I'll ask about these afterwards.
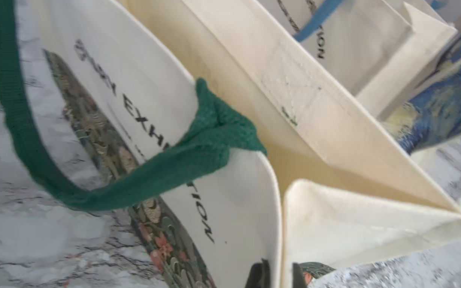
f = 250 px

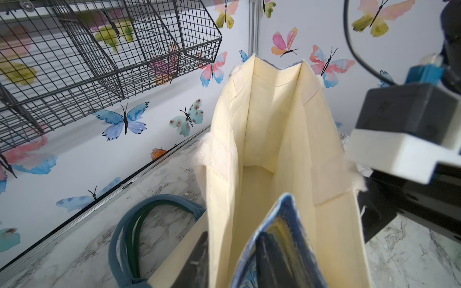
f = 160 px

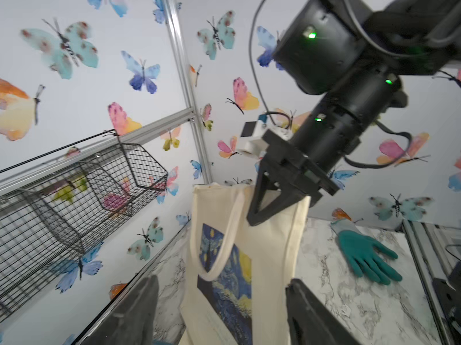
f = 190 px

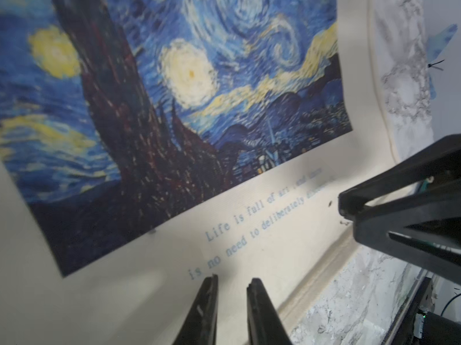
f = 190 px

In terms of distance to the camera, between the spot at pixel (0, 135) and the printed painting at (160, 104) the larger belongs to the printed painting at (160, 104).
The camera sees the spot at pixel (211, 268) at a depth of one hundred nine millimetres.
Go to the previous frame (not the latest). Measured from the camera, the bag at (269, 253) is two hundred thirty-five millimetres away.
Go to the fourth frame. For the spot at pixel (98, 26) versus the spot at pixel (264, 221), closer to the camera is the spot at pixel (98, 26).
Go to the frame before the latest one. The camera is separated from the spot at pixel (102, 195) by four hundred ninety-four millimetres.
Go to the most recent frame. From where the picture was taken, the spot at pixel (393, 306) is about three hundred seventeen millimetres away.
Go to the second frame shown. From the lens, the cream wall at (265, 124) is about three hundred ten millimetres away.
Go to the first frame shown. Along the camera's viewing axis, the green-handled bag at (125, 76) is one hundred fifty-nine millimetres out.
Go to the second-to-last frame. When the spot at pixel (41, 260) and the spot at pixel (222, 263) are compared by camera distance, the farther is the spot at pixel (41, 260).
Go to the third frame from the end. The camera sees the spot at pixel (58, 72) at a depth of three hundred millimetres.
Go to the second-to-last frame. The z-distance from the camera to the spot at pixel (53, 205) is four hundred four millimetres.
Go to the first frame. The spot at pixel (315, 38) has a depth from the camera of three hundred three millimetres.
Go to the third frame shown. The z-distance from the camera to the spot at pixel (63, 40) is three hundred ninety-six millimetres.
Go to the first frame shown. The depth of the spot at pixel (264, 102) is one hundred sixty-two millimetres.
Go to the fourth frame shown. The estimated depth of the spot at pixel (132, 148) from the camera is eighty-five millimetres.
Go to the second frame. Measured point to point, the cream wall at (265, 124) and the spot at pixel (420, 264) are four hundred twelve millimetres apart.
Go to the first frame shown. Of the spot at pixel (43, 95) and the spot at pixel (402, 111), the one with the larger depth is the spot at pixel (402, 111).
